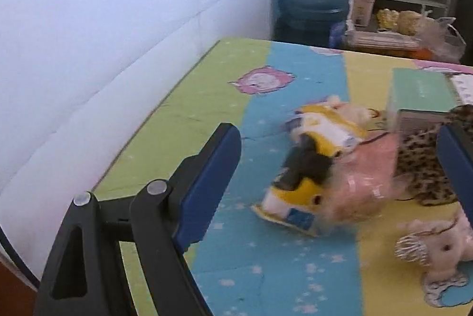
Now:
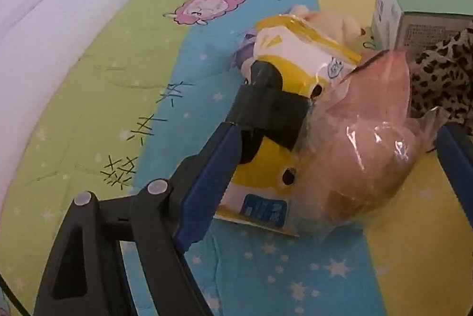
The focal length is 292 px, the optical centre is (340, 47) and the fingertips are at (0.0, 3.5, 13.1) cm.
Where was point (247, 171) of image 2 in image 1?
[293, 195]
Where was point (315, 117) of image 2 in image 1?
[334, 168]
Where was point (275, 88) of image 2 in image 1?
[313, 151]
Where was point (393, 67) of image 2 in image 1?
[388, 144]
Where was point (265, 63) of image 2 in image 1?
[308, 135]
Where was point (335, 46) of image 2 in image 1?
[352, 127]
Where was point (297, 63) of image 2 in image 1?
[327, 137]
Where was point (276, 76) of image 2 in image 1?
[314, 144]
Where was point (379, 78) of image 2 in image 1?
[377, 150]
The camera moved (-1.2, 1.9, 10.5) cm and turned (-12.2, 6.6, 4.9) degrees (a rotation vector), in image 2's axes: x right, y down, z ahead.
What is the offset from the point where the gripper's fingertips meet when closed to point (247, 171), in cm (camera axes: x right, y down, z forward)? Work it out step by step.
Match in image 1: (293, 195)
Lens distortion: too large to triangulate
Estimated depth ~ 11.2 cm
Right of the camera ~ -4.0 cm
Down from the camera ~ 5.3 cm
From the fingertips = (right, down, depth) - fingertips = (-4.0, 5.3, 11.2) - (0.0, 3.5, 13.1) = (-4.0, 1.8, -1.9) cm
Is that point where the fingertips would close? maybe
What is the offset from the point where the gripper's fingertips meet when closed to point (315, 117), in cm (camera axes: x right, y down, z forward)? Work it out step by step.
Match in image 1: (334, 168)
Lens distortion: too large to triangulate
Estimated depth ~ 11.8 cm
Right of the camera = (x - centre x) * depth / focal length = (315 - 340) * 11.8 / 292 = -1.0 cm
Down from the camera = (y - centre y) * depth / focal length = (117 - 47) * 11.8 / 292 = 2.8 cm
From the fingertips = (right, down, depth) - fingertips = (-1.0, 2.8, 11.8) - (0.0, 3.5, 13.1) = (-1.0, -0.7, -1.3) cm
Is that point where the fingertips would close? yes
